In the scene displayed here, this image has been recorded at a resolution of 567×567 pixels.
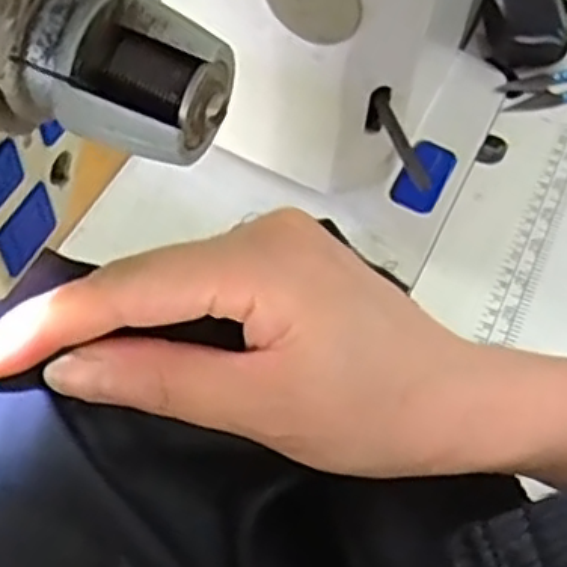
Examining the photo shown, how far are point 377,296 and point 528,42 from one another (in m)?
0.386

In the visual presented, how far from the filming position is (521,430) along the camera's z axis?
0.244 meters

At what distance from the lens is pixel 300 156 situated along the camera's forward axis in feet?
1.576

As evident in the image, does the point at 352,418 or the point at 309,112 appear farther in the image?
the point at 309,112

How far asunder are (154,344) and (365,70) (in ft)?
0.751

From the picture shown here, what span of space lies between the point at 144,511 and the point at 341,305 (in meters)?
0.085

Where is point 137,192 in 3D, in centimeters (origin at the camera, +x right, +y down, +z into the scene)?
(-7.8, -5.0, 48.4)

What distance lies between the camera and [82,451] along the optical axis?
0.241m

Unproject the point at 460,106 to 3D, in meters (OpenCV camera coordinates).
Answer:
(0.115, -0.115, 0.539)

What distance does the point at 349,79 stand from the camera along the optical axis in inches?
16.48

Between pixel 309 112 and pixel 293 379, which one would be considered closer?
pixel 293 379

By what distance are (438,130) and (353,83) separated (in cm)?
11.9

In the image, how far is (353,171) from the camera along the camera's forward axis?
1.577 feet

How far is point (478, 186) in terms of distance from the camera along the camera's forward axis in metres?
0.508

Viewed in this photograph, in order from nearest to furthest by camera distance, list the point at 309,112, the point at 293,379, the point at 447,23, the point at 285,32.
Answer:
the point at 293,379 → the point at 285,32 → the point at 309,112 → the point at 447,23

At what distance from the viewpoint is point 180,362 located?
0.230 m

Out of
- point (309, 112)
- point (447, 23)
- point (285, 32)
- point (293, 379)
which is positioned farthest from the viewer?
point (447, 23)

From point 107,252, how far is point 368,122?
0.504ft

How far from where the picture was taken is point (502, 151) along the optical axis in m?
0.519

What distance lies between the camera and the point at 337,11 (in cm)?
37.6

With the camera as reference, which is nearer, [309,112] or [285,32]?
[285,32]

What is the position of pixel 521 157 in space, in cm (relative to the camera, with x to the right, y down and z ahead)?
(14.9, -7.9, 51.5)

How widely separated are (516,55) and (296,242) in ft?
1.286
